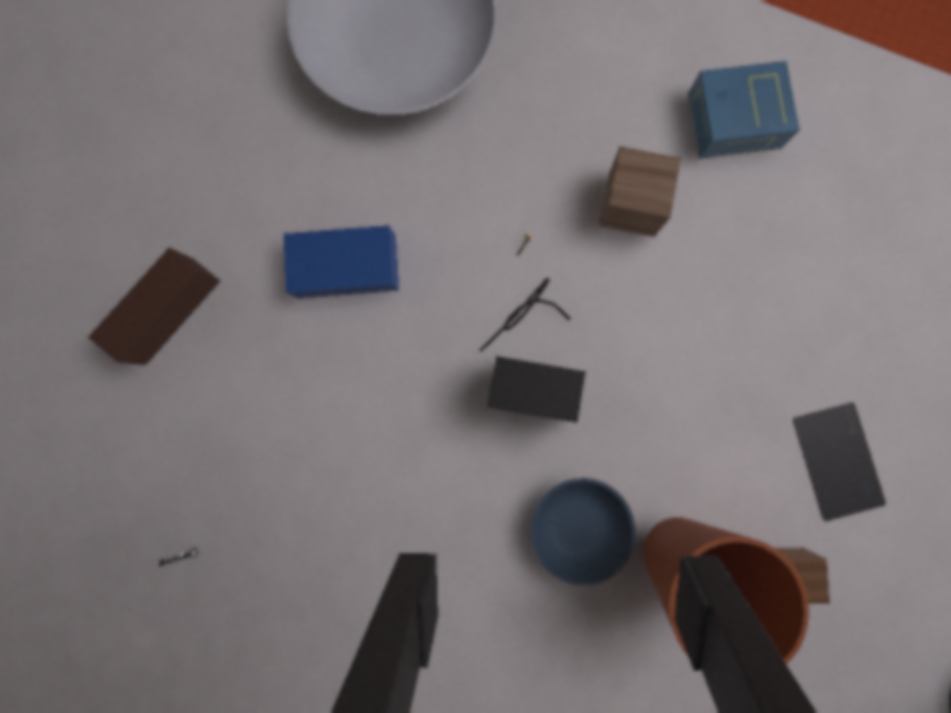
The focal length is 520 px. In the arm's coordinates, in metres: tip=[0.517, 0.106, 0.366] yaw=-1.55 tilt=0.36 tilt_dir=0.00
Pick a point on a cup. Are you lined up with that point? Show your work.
Cup: pixel (747, 567)
Spot straight below the gripper: (527, 459)
Error right in the picture: about 0.151 m
Error up in the picture: about -0.065 m
Picture right, in the arm's axes = (cos(yaw), sin(yaw)) = (cos(-1.55), sin(-1.55)) = (0.021, -1.000)
Picture up, in the arm's axes = (-sin(yaw), cos(yaw)) = (1.000, 0.021)
Move = error right * picture right + error up * picture up = 0.151 * (0.021, -1.000) + (-0.065) * (1.000, 0.021) = (-0.062, -0.152) m
Target = tip + move = (0.517, 0.106) + (-0.062, -0.152) = (0.455, -0.046) m
Length of the move = sqrt((-0.062)^2 + (-0.152)^2) = 0.164 m
Lined up (within 0.02 m)? 0.164 >= 0.02, so no
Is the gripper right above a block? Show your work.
Block: pixel (535, 389)
Spot straight below the gripper: (527, 459)
Error right in the picture: about 0.004 m
Error up in the picture: about 0.055 m
Picture right, in the arm's axes = (cos(yaw), sin(yaw)) = (cos(-1.55), sin(-1.55)) = (0.021, -1.000)
Picture up, in the arm's axes = (-sin(yaw), cos(yaw)) = (1.000, 0.021)
Move = error right * picture right + error up * picture up = 0.004 * (0.021, -1.000) + 0.055 * (1.000, 0.021) = (0.055, -0.003) m
Target = tip + move = (0.517, 0.106) + (0.055, -0.003) = (0.572, 0.103) m
Length of the move = sqrt(0.055^2 + (-0.003)^2) = 0.055 m
Lined up (within 0.02 m)? 0.055 >= 0.02, so no
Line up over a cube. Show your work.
Cube: pixel (638, 191)
Spot straight below the gripper: (527, 459)
Error right in the picture: about 0.080 m
Error up in the picture: about 0.204 m
Picture right, in the arm's axes = (cos(yaw), sin(yaw)) = (cos(-1.55), sin(-1.55)) = (0.021, -1.000)
Picture up, in the arm's axes = (-sin(yaw), cos(yaw)) = (1.000, 0.021)
Move = error right * picture right + error up * picture up = 0.080 * (0.021, -1.000) + 0.204 * (1.000, 0.021) = (0.206, -0.076) m
Target = tip + move = (0.517, 0.106) + (0.206, -0.076) = (0.723, 0.030) m
Length of the move = sqrt(0.206^2 + (-0.076)^2) = 0.220 m
Lined up before moving (within 0.02 m)? 0.220 >= 0.02, so no
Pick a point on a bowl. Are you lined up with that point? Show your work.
Bowl: pixel (583, 531)
Spot straight below the gripper: (527, 459)
Error right in the picture: about 0.045 m
Error up in the picture: about -0.055 m
Picture right, in the arm's axes = (cos(yaw), sin(yaw)) = (cos(-1.55), sin(-1.55)) = (0.021, -1.000)
Picture up, in the arm's axes = (-sin(yaw), cos(yaw)) = (1.000, 0.021)
Move = error right * picture right + error up * picture up = 0.045 * (0.021, -1.000) + (-0.055) * (1.000, 0.021) = (-0.054, -0.046) m
Target = tip + move = (0.517, 0.106) + (-0.054, -0.046) = (0.463, 0.060) m
Length of the move = sqrt((-0.054)^2 + (-0.046)^2) = 0.071 m
Lined up (within 0.02 m)? 0.071 >= 0.02, so no
